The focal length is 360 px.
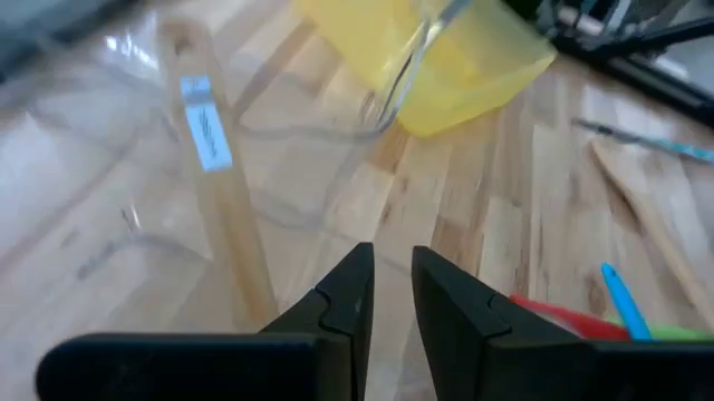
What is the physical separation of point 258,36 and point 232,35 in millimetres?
25

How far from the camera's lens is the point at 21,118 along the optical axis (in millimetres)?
236

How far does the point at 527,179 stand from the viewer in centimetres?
36.6

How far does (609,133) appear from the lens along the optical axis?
0.47 metres

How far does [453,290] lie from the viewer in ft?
0.25

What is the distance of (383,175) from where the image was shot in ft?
1.01

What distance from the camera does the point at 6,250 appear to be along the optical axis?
0.638ft

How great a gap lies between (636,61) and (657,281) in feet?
1.35

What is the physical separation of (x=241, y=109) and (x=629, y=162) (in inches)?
18.24

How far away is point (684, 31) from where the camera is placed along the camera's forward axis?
513 mm

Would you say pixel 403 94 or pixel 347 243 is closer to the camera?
pixel 347 243

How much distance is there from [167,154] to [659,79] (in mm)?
714

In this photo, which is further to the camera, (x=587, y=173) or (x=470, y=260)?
(x=587, y=173)

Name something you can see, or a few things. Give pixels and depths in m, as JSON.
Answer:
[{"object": "wooden utensil", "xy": [224, 212], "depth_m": 0.154}]

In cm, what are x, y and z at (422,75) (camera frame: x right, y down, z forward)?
(5.5, -11.3, 31.6)

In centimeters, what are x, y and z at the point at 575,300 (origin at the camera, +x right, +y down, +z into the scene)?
(18.0, 8.1, 29.8)

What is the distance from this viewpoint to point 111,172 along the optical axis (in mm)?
236

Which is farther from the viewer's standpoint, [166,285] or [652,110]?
[652,110]
